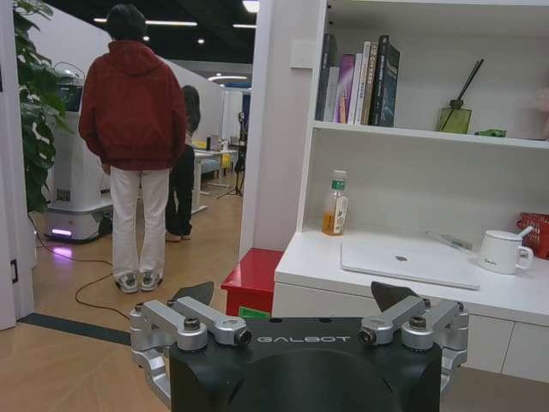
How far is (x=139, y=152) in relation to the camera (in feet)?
6.272

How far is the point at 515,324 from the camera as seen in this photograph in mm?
679

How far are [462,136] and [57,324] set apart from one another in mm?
2001

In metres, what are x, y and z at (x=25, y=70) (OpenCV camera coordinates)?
(-1.388, -0.774, 1.849)

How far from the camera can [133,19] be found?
5.738 feet

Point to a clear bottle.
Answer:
[334,205]

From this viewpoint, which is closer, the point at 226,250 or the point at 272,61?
the point at 272,61

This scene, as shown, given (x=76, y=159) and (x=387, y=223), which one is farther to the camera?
(x=76, y=159)

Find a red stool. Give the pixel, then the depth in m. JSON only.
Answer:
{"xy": [255, 278], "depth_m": 1.082}

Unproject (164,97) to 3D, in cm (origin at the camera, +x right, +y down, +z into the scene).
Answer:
(-62.9, -63.7, 189.1)

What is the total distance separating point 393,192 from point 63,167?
8.645 ft

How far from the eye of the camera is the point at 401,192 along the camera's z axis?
1.224 meters

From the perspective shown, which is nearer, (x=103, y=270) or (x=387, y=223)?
(x=387, y=223)

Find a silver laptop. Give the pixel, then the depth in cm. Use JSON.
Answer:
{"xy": [411, 262], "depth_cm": 85.7}

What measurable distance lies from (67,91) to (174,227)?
56.18 inches

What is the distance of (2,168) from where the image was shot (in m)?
1.539

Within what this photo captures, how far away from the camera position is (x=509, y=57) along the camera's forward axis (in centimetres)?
107.5

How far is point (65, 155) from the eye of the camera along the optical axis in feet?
8.857

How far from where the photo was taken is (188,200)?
10.395 feet

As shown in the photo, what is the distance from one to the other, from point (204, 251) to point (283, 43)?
2.149 meters
